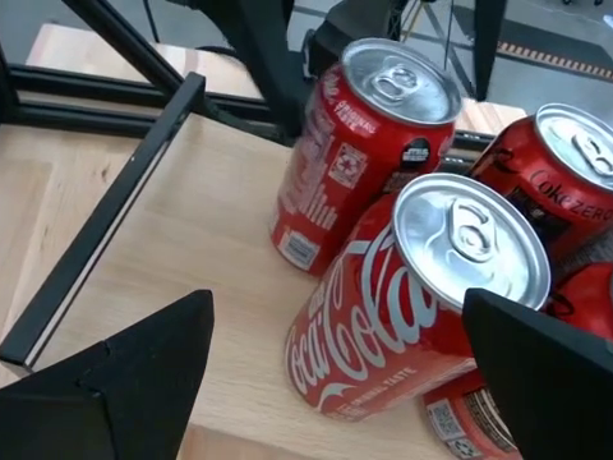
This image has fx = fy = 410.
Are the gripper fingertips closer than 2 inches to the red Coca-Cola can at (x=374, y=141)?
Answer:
Nope.
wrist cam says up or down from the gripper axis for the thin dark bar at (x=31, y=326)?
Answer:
Down.
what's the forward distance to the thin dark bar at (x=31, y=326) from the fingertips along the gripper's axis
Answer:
Approximately 1.7 inches.
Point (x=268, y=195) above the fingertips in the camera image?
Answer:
Yep.
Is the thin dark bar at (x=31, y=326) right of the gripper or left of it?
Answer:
Left.
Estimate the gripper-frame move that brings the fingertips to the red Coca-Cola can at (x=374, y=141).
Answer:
0.6 inches right; 1.3 inches up; 2.7 inches forward.
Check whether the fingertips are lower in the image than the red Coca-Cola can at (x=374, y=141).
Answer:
Yep.
